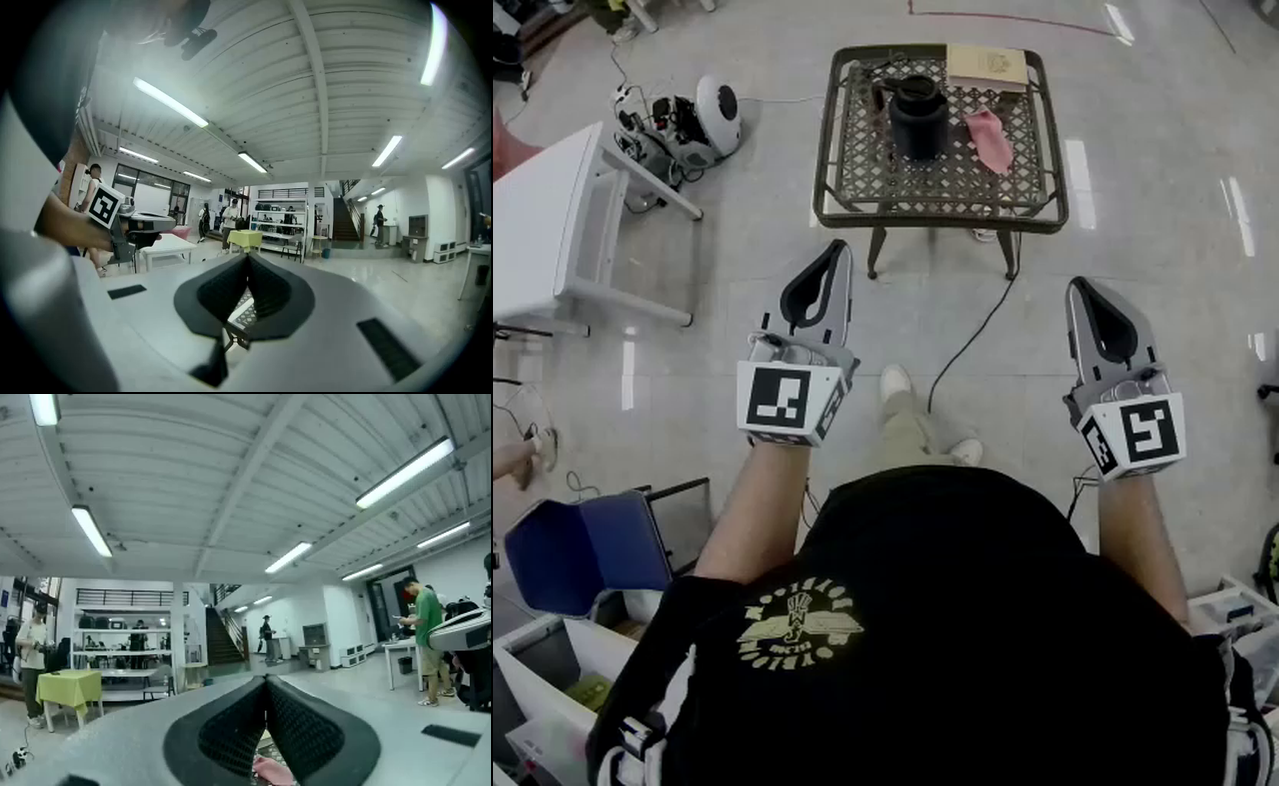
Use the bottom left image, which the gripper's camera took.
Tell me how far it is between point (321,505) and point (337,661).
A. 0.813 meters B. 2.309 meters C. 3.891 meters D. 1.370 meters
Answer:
C
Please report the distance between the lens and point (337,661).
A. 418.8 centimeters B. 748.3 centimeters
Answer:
A
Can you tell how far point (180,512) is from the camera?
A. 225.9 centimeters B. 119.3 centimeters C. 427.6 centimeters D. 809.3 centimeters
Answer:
A
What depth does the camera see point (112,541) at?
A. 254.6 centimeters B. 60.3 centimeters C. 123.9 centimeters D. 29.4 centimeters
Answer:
A
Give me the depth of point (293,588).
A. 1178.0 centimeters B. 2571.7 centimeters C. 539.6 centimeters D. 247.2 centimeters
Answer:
C
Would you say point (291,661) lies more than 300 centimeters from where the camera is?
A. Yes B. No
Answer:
A
